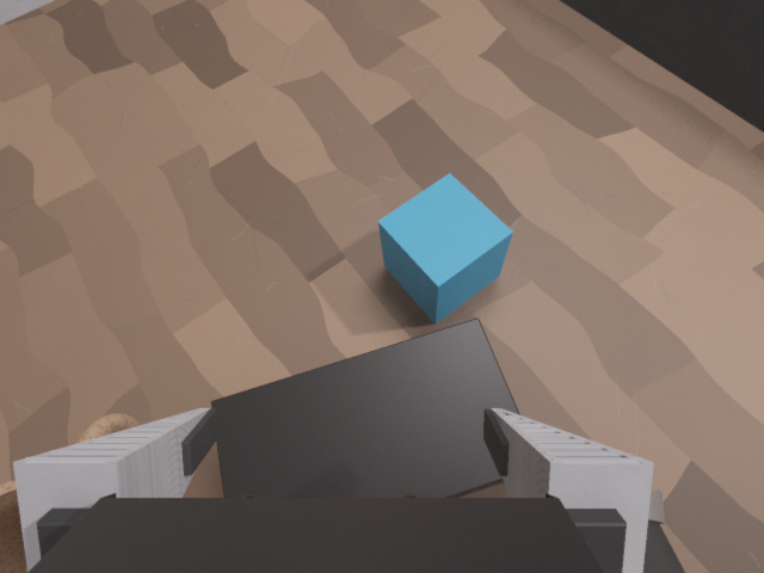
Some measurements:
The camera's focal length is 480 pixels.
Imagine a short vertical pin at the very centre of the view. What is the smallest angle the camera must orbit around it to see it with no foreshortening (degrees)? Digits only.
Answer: 63
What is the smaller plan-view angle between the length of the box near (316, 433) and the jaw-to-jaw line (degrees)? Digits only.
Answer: 17
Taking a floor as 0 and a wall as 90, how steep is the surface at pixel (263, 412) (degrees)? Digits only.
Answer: 0
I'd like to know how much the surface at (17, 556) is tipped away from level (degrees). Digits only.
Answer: 87
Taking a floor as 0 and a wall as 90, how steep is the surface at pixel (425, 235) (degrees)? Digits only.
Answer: 0
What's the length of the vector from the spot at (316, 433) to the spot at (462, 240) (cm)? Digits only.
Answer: 13
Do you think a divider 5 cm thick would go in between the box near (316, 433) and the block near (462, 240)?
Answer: no
